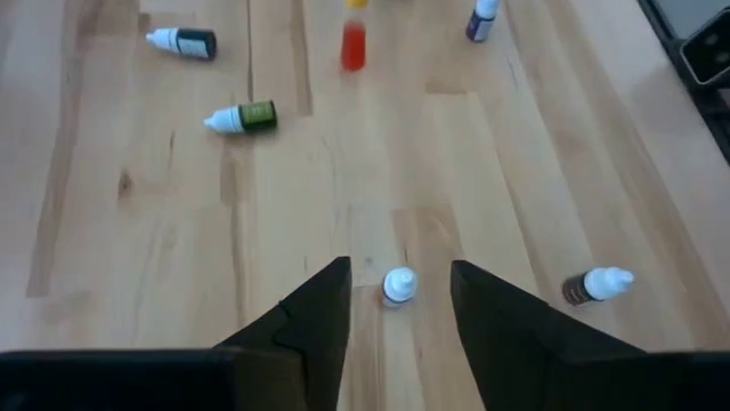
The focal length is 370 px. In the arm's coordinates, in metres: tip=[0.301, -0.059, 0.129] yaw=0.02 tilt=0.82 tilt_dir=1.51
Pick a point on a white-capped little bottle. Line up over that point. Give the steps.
White-capped little bottle: at (398, 284)
Going straight down, the gripper lands at: (369, 335)
Error right in the picture ≈ 0.013 m
Error up in the picture ≈ 0.021 m
Picture right, in the arm's axes = (cos(yaw), sin(yaw)) = (cos(0.02), sin(0.02)) = (1.000, 0.020)
Picture up, in the arm's axes = (-sin(yaw), cos(yaw)) = (-0.020, 1.000)
Move = error right × picture right + error up × picture up = 0.013 × (1.000, 0.020) + 0.021 × (-0.020, 1.000) = (0.013, 0.021) m
New position = tip + move = (0.301, -0.059) + (0.013, 0.021) = (0.314, -0.038) m
Distance to move = √(0.013² + 0.021²) = 0.025 m
Lined up before moving (within 0.02 m)? 0.025 ≥ 0.02, so no
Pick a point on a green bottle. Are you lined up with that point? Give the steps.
Green bottle: at (242, 117)
Going straight down, the gripper lands at: (369, 335)
Error right in the picture ≈ -0.086 m
Error up in the picture ≈ 0.135 m
Picture right, in the arm's axes = (cos(yaw), sin(yaw)) = (cos(0.02), sin(0.02)) = (1.000, 0.020)
Picture up, in the arm's axes = (-sin(yaw), cos(yaw)) = (-0.020, 1.000)
Move = error right × picture right + error up × picture up = -0.086 × (1.000, 0.020) + 0.135 × (-0.020, 1.000) = (-0.089, 0.133) m
New position = tip + move = (0.301, -0.059) + (-0.089, 0.133) = (0.212, 0.074) m
Distance to move = √((-0.089)² + 0.133²) = 0.160 m
Lined up (within 0.02 m)? 0.160 ≥ 0.02, so no
